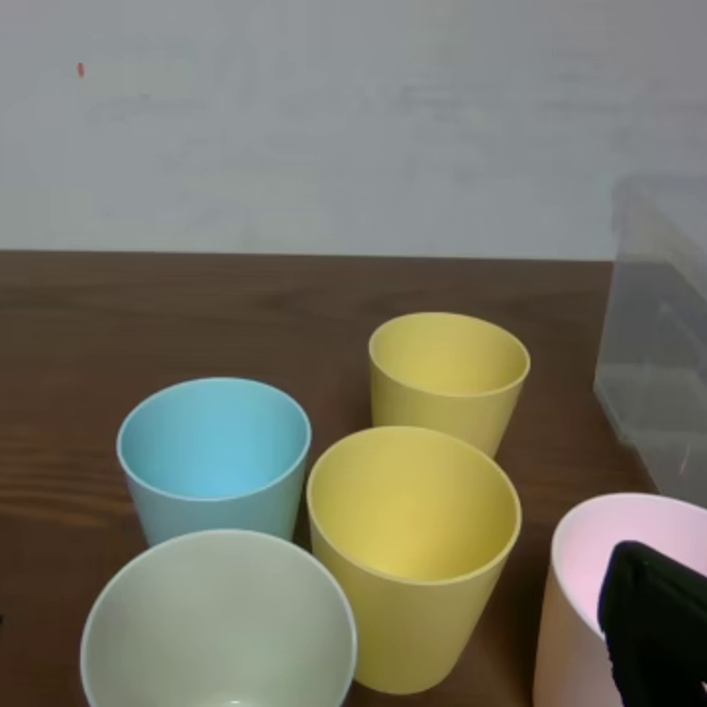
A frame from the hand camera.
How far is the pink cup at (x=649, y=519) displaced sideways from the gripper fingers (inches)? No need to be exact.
5 in right.

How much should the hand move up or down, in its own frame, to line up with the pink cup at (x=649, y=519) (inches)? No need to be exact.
3 in down.

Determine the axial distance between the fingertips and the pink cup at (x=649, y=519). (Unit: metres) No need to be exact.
0.11 m.

